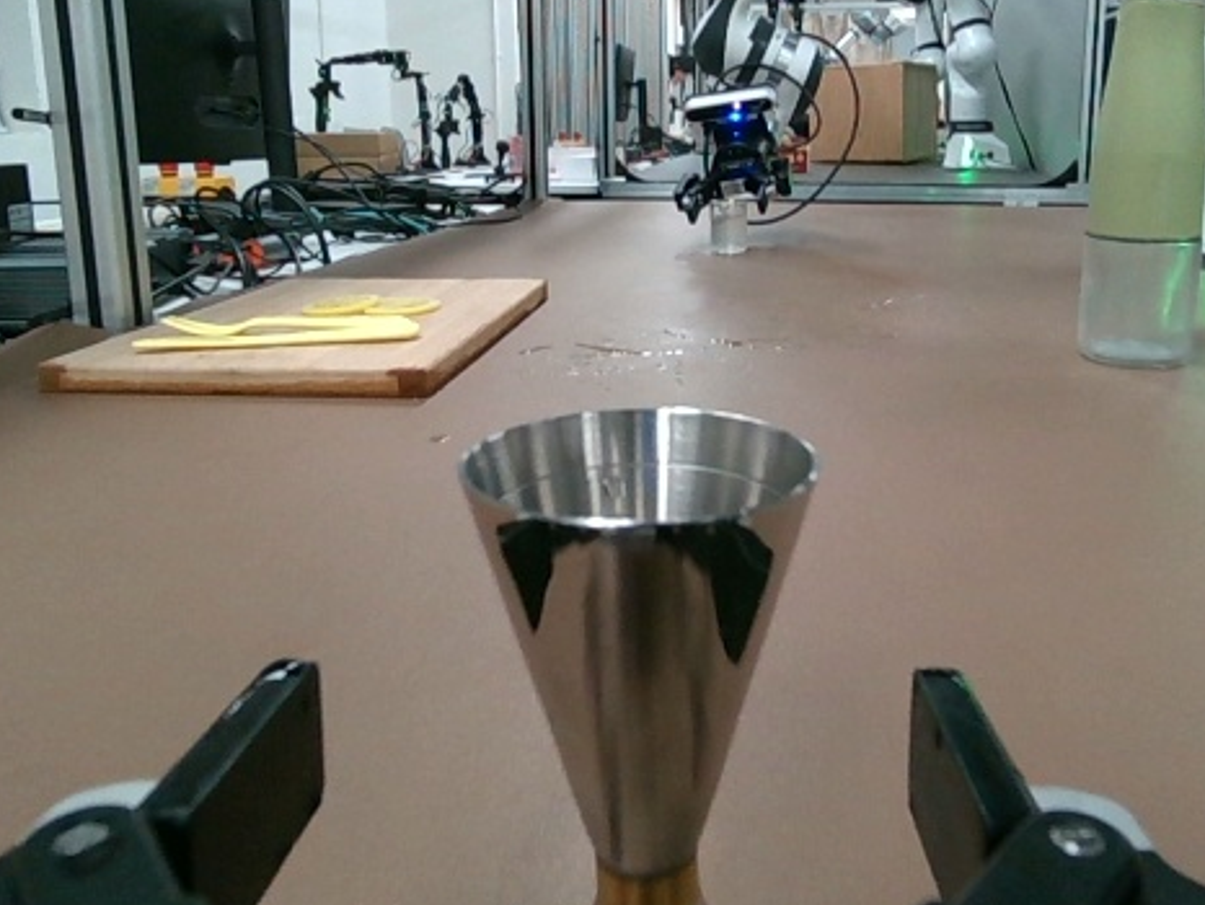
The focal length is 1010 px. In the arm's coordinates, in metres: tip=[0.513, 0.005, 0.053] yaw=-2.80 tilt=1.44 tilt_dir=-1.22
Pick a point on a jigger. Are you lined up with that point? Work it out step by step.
Jigger: pixel (637, 528)
Going straight down, the gripper lands at: (621, 686)
Error right in the picture ≈ 0.006 m
Error up in the picture ≈ -0.040 m (measured in the arm's xy plane; from this camera angle, the point appears above the landing spot)
Picture right, in the arm's axes = (cos(yaw), sin(yaw)) = (cos(-2.80), sin(-2.80)) = (-0.942, -0.335)
Picture up, in the arm's axes = (-sin(yaw), cos(yaw)) = (0.335, -0.942)
Move = error right × picture right + error up × picture up = 0.006 × (-0.942, -0.335) + (-0.040) × (0.335, -0.942) = (-0.019, 0.036) m
Goal = tip + move = (0.513, 0.005) + (-0.019, 0.036) = (0.494, 0.041) m
Length of the move = √((-0.019)² + 0.036²) = 0.041 m
Lined up (within 0.02 m)? 0.041 ≥ 0.02, so no
